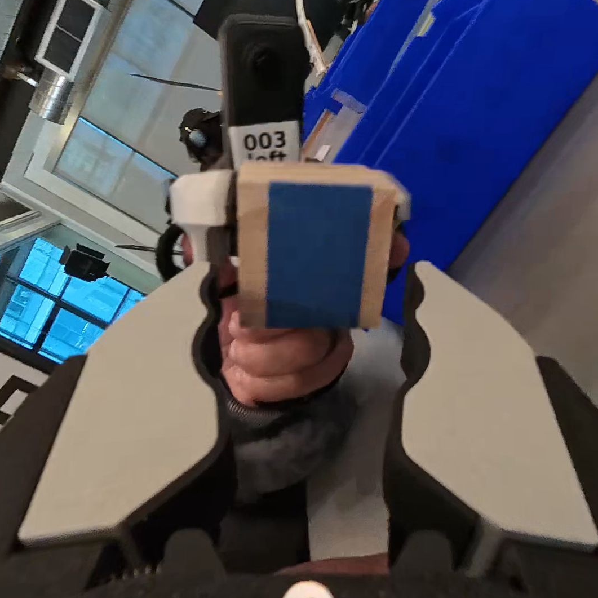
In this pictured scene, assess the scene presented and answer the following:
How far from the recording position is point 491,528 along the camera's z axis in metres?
0.060

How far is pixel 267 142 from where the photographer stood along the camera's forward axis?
25.8 cm

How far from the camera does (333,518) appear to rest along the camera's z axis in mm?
328

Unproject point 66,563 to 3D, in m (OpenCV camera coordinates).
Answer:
(-0.029, 0.033, 0.058)

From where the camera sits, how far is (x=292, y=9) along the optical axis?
3480 millimetres

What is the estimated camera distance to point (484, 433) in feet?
0.242

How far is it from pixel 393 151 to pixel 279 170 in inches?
8.77

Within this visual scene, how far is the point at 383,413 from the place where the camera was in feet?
1.129

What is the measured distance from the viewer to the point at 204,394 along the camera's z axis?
8.2 cm

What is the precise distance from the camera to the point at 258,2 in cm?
349.5

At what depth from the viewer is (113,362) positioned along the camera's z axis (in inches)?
3.52

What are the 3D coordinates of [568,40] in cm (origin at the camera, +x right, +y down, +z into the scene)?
(18.9, -18.0, 31.2)

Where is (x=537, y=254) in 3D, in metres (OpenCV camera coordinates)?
(0.150, -0.027, 0.280)
